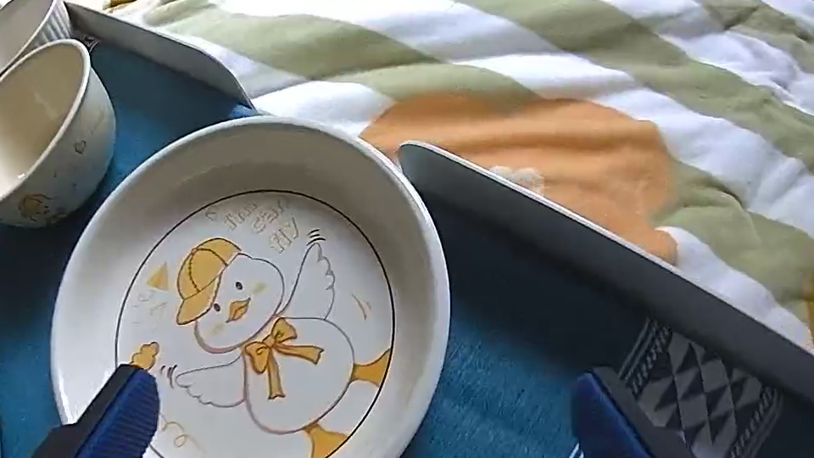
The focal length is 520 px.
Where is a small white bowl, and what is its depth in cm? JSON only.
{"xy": [52, 152], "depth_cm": 21.2}
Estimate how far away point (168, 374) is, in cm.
20.6
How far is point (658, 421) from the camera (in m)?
0.156
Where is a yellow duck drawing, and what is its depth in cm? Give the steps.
Position in the image: (287, 362)
Edge pixels: (234, 405), (323, 252)
Span in pixels = √((323 - 234)² + (405 - 252)²) = 177 px
Actual span ≈ 7.2 cm
Depth = focal length · actual span / span in pixels = 520 · 7.2 / 177 = 21.2 cm
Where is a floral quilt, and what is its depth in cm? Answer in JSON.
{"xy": [626, 14], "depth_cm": 43.1}
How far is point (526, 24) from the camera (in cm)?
44.8
